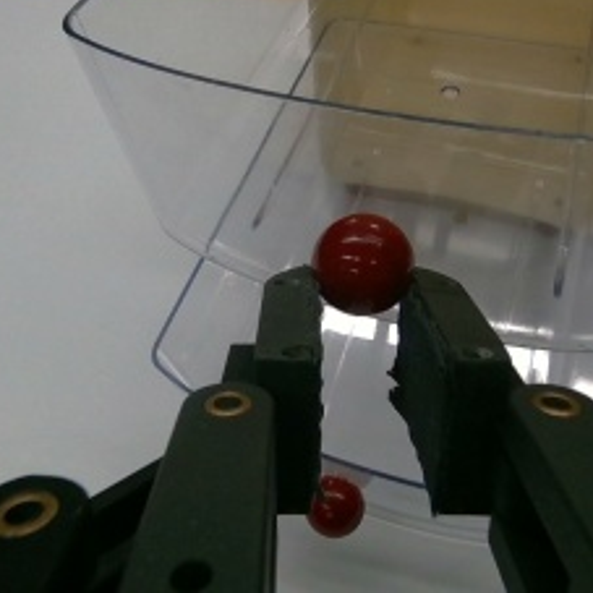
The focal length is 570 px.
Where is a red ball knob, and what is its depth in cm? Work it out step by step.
Location: (361, 252)
Opposite edges: (361, 215), (361, 314)
Span in pixels = 314 - 215 = 99 px
True span ≈ 1.9 cm
Depth = focal length * true span / span in pixels = 570 * 1.9 / 99 = 10.9 cm
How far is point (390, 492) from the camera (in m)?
0.20
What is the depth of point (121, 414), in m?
0.22
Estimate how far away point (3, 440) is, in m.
0.22
